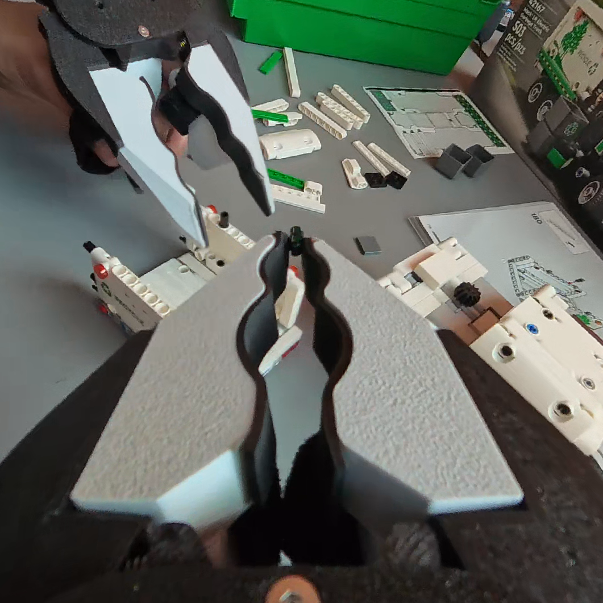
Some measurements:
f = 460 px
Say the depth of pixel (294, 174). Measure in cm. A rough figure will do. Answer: 38 centimetres
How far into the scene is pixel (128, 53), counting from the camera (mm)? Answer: 238 millimetres
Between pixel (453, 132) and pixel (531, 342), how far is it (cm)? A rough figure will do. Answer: 36 centimetres
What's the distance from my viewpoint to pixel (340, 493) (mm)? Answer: 74 millimetres
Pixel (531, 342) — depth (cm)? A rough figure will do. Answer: 21 centimetres
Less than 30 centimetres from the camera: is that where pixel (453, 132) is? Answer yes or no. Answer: no
